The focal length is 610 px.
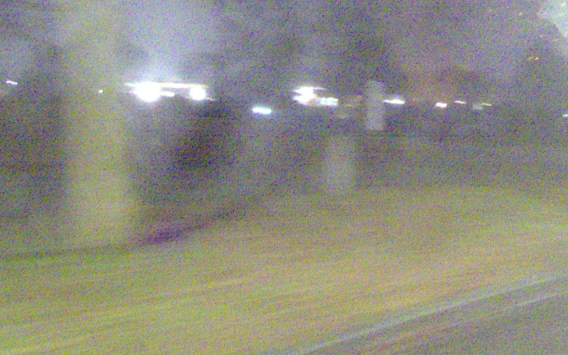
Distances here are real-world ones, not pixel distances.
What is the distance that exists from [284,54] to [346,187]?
107 ft

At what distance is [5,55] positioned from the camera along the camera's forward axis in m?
12.5

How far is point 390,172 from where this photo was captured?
42.4 ft

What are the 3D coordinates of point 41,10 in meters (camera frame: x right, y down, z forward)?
(-5.05, -3.33, 12.19)

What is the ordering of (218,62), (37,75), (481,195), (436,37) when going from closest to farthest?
(481,195), (436,37), (218,62), (37,75)

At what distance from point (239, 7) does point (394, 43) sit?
19991 mm

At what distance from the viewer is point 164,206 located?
799cm

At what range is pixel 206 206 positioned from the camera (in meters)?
8.20

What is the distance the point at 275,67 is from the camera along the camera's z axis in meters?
38.0

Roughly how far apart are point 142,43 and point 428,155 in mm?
12214

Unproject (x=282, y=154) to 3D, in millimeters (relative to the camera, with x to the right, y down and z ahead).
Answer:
(-56, -539, 14580)

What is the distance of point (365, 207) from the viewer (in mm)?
8762

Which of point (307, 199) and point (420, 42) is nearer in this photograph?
point (307, 199)

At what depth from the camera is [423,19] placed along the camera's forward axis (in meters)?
17.7

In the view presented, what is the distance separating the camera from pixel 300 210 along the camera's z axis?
8.18m

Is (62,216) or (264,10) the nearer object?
(62,216)

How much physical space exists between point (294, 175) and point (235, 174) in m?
1.14

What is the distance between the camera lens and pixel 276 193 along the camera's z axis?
376 inches

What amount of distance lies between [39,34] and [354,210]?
30.1 feet

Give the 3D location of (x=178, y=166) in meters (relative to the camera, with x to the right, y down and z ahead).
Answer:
(-2.12, -0.21, 12.13)

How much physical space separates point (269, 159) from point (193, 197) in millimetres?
5247

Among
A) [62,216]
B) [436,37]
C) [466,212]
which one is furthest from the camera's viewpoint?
[436,37]

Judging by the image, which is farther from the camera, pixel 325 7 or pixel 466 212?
pixel 325 7
